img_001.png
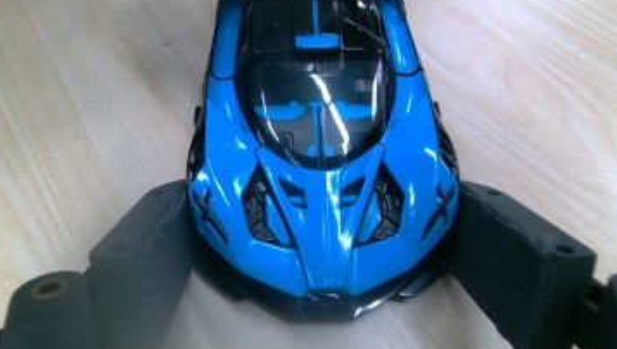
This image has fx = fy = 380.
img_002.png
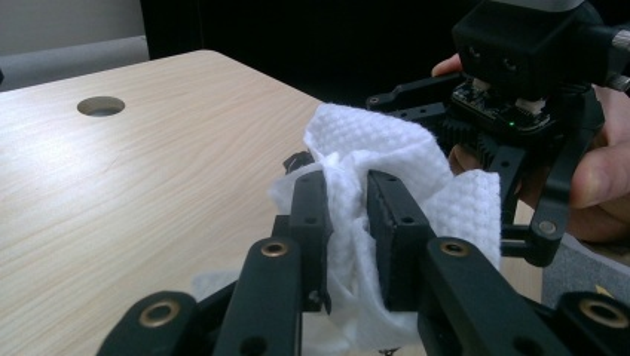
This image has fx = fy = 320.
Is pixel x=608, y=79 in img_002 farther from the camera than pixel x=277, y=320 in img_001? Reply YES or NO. YES
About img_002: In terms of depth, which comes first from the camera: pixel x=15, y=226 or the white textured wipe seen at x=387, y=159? the white textured wipe seen at x=387, y=159
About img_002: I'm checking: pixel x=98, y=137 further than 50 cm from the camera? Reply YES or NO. NO
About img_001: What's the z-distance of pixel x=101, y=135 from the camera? 12 cm
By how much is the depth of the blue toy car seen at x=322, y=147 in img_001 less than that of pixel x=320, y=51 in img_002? 89 cm
